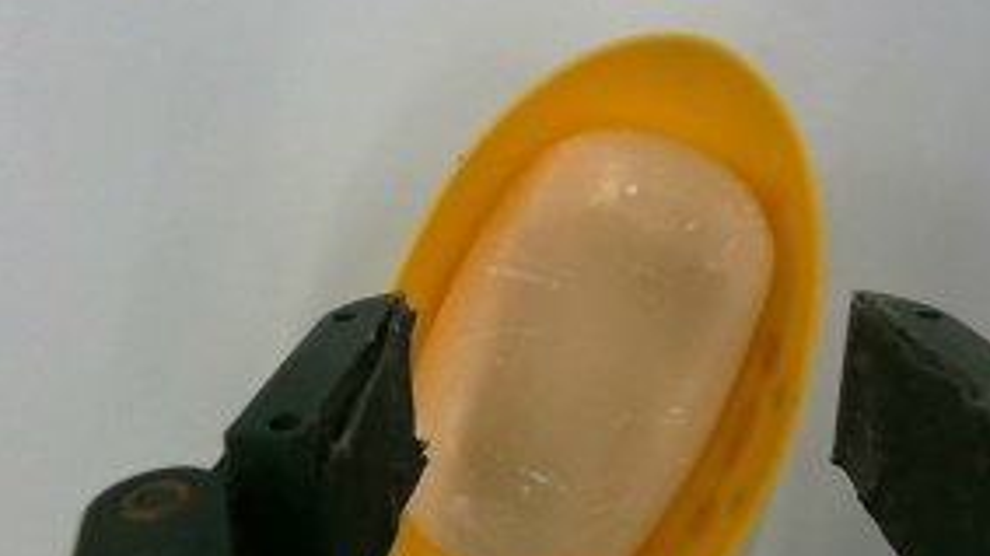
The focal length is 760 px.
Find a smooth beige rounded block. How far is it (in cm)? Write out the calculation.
Position in the image: (589, 333)
Edges: (449, 292), (712, 424)
Size in the image = √((712 - 449)² + (424 - 292)²) = 294 px
True size ≈ 5.7 cm
Depth = focal length · true size / size in the image = 760 · 5.7 / 294 = 14.7 cm
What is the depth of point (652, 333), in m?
0.14
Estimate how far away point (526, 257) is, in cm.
14.5
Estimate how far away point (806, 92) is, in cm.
19.0
